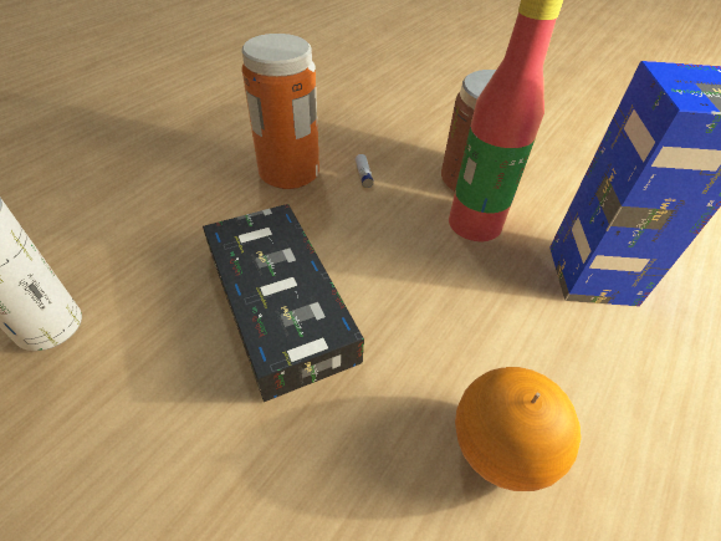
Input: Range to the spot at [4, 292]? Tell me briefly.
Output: Relative to the camera, the spot at [4, 292] sits at a depth of 327 millimeters.
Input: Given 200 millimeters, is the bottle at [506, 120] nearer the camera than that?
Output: No
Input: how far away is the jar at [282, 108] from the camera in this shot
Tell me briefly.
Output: In camera coordinates, the jar at [282, 108] has a depth of 458 millimeters.
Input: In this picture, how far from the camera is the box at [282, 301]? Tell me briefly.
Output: Looking through the camera, the box at [282, 301] is about 377 millimeters away.
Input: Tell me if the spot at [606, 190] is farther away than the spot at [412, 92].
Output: No
